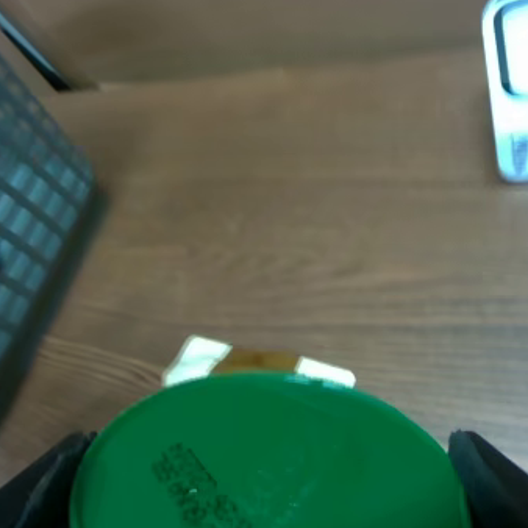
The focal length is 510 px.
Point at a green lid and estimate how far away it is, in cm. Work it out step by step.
Pixel: (256, 464)
Edge pixels: (82, 465), (450, 465)
Apparent size = 450 - 82 = 368 px
Real size ≈ 6.0 cm
Depth = focal length · real size / apparent size = 510 · 6.0 / 368 = 8.3 cm
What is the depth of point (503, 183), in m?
0.41
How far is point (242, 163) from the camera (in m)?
0.54
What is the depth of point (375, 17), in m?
0.52
